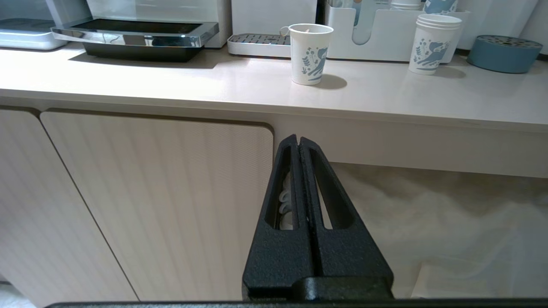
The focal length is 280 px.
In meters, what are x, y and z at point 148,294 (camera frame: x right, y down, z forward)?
(-0.375, 0.412, 0.821)

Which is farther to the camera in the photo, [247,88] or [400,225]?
[400,225]

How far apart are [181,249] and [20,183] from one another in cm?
36.1

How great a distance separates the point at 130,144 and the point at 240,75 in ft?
0.758

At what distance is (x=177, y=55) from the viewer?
0.558m

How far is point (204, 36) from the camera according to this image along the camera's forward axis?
54.1 centimetres

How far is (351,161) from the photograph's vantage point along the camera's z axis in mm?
483

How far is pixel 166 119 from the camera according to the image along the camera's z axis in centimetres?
44.9

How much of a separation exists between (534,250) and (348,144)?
0.616 meters

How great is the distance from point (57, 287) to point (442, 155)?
111.7 cm

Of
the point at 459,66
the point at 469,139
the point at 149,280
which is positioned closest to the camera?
the point at 469,139

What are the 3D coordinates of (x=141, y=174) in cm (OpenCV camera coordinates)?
(-25.2, 3.4, 52.4)

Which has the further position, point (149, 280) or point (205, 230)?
point (149, 280)

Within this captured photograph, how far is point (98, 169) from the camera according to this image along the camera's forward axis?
1.733 ft

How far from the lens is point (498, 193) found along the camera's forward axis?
0.676 m

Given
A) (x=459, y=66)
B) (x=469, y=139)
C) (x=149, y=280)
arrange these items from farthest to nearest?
(x=149, y=280), (x=459, y=66), (x=469, y=139)

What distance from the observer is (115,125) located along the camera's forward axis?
46.3 centimetres

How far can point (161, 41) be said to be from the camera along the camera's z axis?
1.697 feet

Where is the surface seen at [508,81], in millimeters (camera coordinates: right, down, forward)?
(454, -145, 536)

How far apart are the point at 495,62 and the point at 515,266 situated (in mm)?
495

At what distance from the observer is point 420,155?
1.511 feet

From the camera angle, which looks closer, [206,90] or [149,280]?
[206,90]

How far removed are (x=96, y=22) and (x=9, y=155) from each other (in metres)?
0.326
